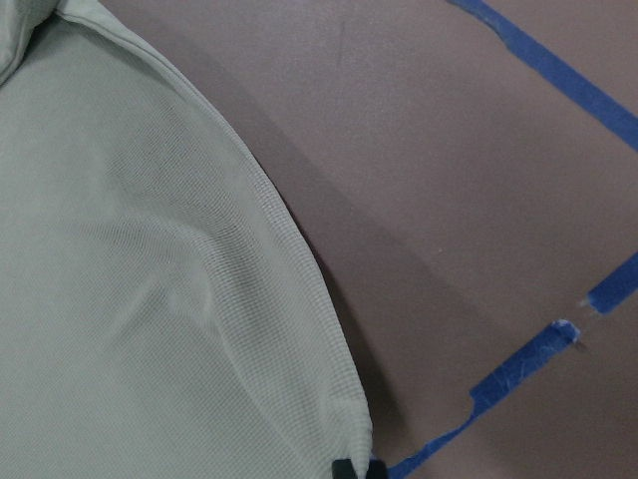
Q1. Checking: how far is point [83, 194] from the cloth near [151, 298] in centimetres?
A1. 8.7 centimeters

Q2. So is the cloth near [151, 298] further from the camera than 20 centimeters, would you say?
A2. Yes

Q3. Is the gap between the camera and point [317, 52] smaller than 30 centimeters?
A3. Yes

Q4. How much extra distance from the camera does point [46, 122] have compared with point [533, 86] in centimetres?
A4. 10.7 centimeters

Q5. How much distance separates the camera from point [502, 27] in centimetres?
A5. 20.9 centimeters

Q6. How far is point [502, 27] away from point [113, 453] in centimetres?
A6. 29.3 centimeters

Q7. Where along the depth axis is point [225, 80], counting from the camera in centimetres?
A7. 26.1 centimeters

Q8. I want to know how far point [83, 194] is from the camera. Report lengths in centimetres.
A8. 28.6 centimeters

